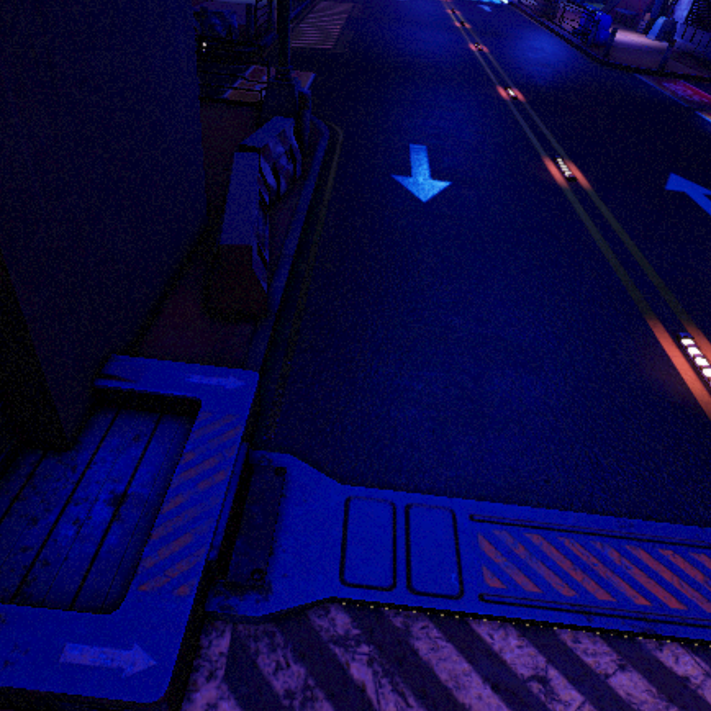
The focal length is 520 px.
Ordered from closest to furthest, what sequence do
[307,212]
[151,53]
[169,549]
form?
1. [169,549]
2. [151,53]
3. [307,212]

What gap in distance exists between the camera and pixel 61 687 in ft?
8.91

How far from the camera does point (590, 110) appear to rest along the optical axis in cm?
1495

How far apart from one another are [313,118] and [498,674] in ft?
34.7

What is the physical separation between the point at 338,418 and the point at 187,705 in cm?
243

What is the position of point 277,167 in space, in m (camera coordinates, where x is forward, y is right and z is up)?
(7.68, -1.17, 2.81)

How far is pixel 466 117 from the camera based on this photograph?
1307cm

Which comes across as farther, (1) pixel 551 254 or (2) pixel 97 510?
(1) pixel 551 254

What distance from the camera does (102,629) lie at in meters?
2.93

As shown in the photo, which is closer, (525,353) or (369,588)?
(369,588)

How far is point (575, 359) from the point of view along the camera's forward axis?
19.6ft

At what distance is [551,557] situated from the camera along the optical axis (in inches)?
157

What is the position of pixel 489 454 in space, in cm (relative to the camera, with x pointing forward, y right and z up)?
(477, 119, -88)

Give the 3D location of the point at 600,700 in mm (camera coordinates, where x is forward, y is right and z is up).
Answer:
(3383, 1517, -2132)

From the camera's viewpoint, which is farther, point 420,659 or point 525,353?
point 525,353

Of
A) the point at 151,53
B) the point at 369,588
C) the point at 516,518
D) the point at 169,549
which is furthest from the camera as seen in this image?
the point at 151,53

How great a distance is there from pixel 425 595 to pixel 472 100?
46.4ft

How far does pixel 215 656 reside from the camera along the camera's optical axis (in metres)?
3.31

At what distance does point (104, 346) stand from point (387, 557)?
2.86 meters

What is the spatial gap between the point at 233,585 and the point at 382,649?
105 cm

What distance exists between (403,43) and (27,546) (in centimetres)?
2195

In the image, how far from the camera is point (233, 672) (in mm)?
3255

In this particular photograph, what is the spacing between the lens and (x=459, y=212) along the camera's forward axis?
8.66m
